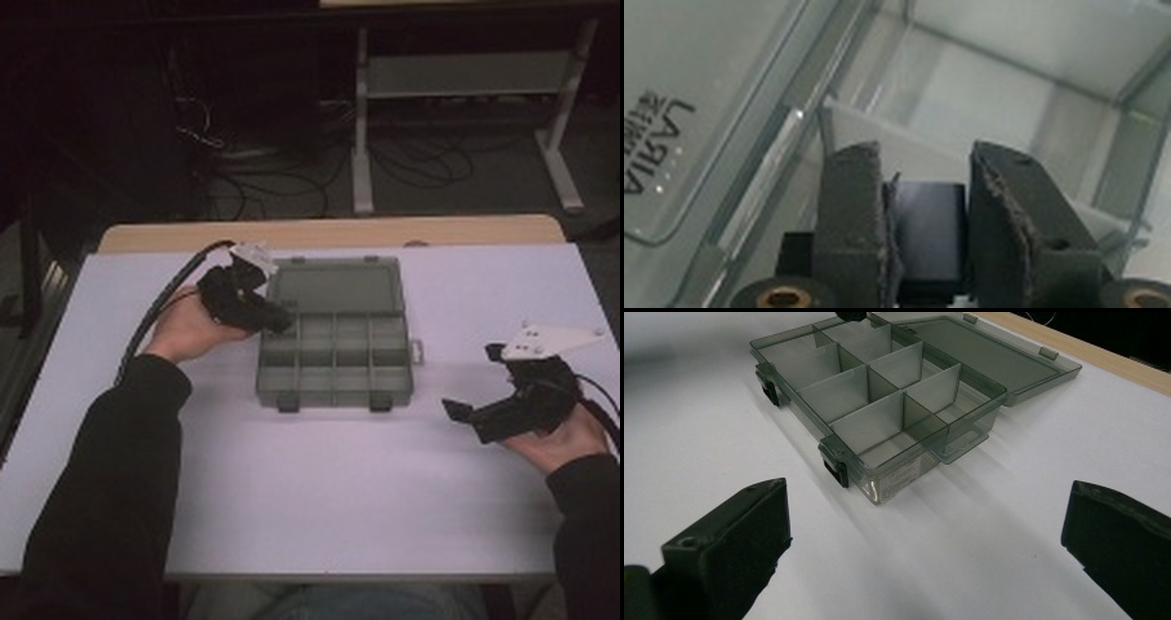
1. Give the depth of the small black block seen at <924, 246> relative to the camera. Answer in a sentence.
Relative to the camera, the small black block seen at <924, 246> sits at a depth of 0.090 m.
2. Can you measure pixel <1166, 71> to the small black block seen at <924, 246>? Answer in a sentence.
The vector from pixel <1166, 71> to the small black block seen at <924, 246> has a length of 0.086 m.
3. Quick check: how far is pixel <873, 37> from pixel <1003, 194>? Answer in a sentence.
As the crow flies, pixel <873, 37> to pixel <1003, 194> is 0.102 m.
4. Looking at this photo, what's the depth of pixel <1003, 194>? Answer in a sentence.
The photo places pixel <1003, 194> at a depth of 0.085 m.
